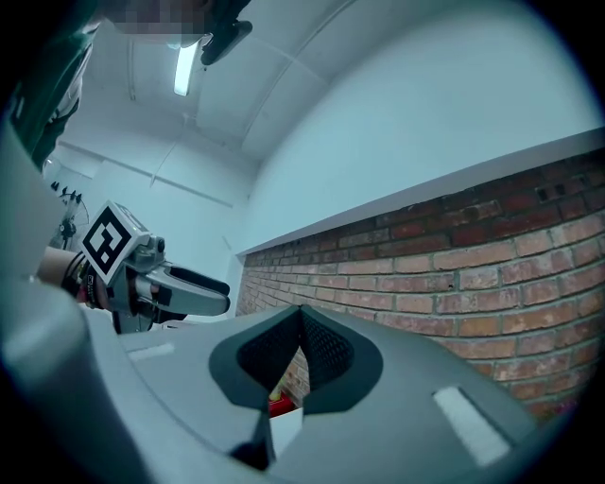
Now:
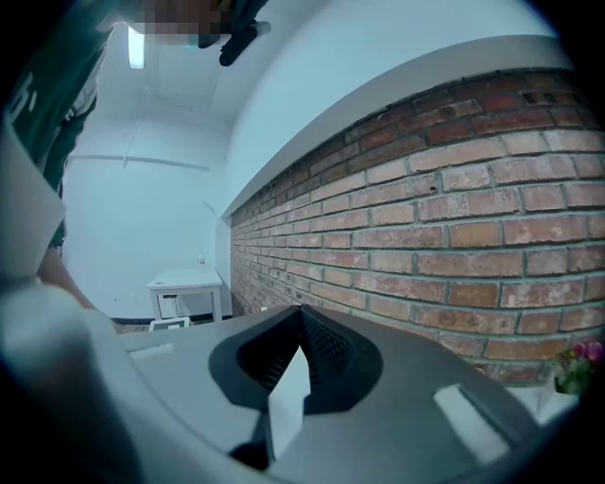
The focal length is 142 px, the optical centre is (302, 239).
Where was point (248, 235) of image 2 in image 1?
[263, 282]
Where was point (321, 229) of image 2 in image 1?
[346, 302]
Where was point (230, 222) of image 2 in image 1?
[244, 261]
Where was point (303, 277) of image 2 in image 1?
hidden
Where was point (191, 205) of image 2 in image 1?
[209, 238]
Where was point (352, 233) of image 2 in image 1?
[376, 314]
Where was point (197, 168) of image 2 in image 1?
[220, 203]
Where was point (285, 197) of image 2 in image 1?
[309, 259]
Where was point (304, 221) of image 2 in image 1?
[329, 290]
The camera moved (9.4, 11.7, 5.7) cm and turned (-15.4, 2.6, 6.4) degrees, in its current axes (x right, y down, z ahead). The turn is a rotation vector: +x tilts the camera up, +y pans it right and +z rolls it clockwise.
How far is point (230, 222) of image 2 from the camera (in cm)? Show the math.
In image 1: (244, 261)
Lens distortion: small
With the camera's turn undone = (244, 261) rotated by (15.4, -2.6, -6.4) degrees = (238, 229)
Disparity in x = 238 - 230 = 8 px, too small to triangulate
Depth ≈ 179.3 cm
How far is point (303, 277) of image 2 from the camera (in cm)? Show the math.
In image 1: hidden, so can't triangulate
Depth ≈ 57.8 cm
